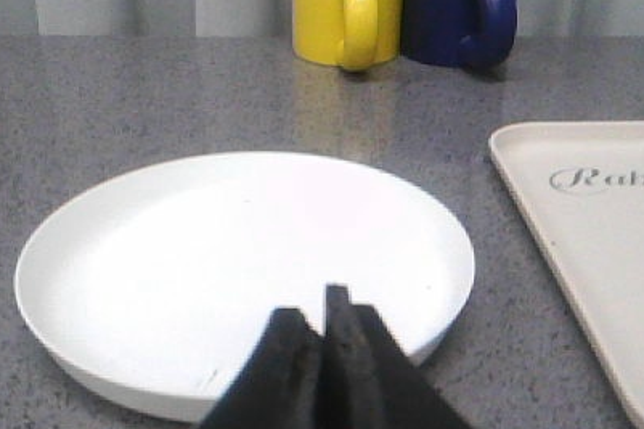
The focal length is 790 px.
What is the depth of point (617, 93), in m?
0.559
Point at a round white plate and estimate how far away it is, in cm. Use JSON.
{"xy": [151, 280], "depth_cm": 33.9}
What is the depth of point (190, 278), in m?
0.341
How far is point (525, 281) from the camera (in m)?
0.342
